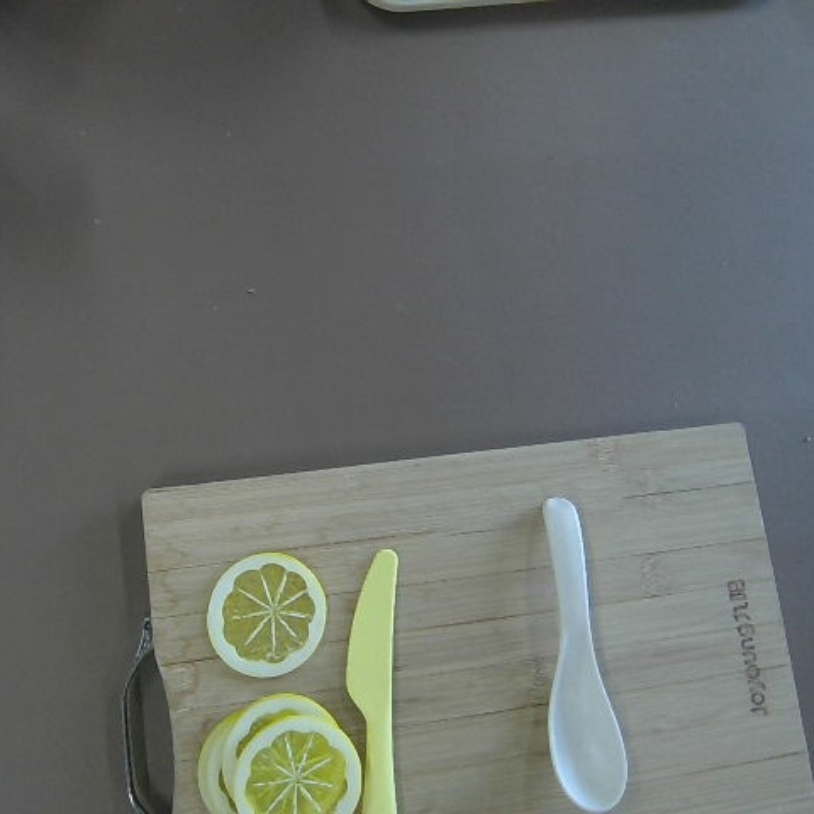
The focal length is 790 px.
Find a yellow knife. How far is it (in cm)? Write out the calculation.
Position in the image: (368, 696)
Edge pixels: (346, 681), (392, 681)
Apparent size = 392 − 346 = 46 px
Physical size ≈ 2.2 cm
Depth = focal length × physical size ÷ apparent size = 790 × 2.2 ÷ 46 = 37.8 cm
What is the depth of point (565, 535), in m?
0.400
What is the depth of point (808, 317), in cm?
47.1
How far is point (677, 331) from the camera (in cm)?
45.9
